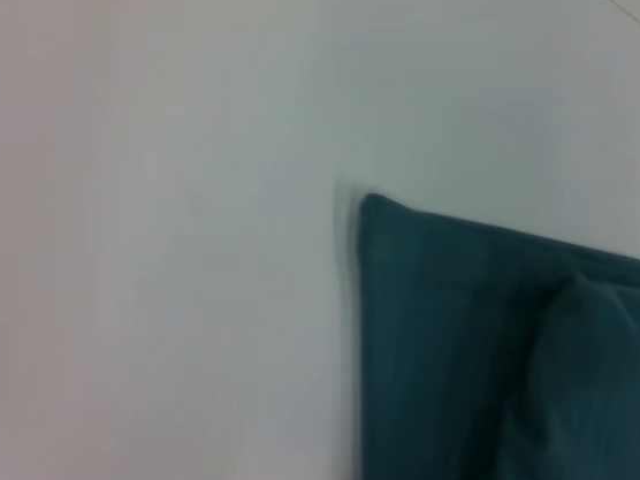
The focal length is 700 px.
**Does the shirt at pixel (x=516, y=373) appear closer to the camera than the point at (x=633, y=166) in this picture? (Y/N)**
Y

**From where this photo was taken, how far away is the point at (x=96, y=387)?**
0.169 metres

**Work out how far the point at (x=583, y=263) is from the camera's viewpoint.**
0.270 metres

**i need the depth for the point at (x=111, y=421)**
0.169 metres

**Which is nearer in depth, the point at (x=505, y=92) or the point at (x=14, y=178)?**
the point at (x=14, y=178)

